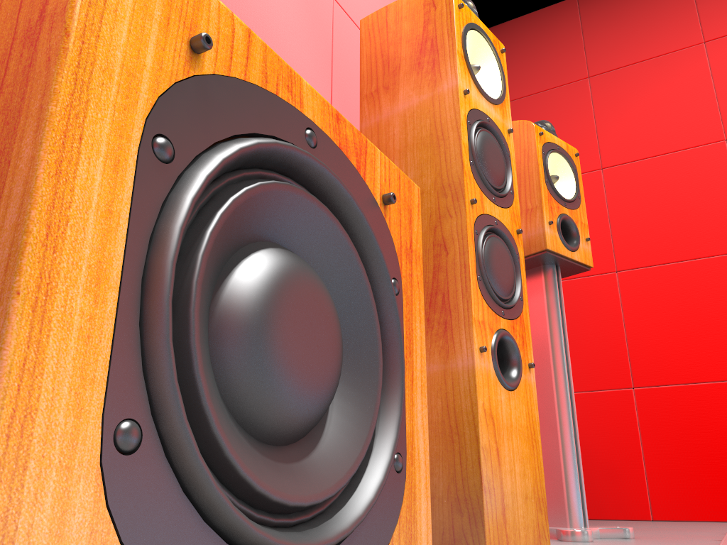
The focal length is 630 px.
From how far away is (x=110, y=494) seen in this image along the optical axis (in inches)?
9.7

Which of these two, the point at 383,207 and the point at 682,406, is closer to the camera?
the point at 383,207

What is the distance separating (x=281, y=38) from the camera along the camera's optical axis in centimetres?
159

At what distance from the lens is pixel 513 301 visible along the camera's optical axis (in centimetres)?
108

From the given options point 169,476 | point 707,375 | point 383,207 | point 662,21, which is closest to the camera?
point 169,476

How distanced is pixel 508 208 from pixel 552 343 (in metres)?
0.50

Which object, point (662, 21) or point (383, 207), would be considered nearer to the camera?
point (383, 207)

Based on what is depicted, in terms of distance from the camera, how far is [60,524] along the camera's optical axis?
23cm

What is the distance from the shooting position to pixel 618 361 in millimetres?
2602

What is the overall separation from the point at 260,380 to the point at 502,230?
83cm

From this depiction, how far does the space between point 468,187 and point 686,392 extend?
1.86m

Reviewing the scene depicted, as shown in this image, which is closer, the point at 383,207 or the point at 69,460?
the point at 69,460

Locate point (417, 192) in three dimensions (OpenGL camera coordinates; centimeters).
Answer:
(5, 7, -58)

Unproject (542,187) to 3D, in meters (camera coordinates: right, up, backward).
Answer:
(0.44, 0.21, -1.56)

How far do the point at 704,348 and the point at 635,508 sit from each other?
678 mm

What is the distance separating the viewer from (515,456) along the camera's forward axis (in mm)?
974

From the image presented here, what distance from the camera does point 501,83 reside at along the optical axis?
1266 millimetres

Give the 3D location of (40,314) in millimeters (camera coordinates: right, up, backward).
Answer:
(-120, -15, -234)

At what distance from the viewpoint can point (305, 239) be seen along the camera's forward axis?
1.38 feet

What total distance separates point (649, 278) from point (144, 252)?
2.69m

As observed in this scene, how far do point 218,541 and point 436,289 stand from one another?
2.50ft

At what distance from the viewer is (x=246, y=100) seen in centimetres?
37

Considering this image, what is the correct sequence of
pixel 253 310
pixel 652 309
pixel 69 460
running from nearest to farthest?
pixel 69 460, pixel 253 310, pixel 652 309
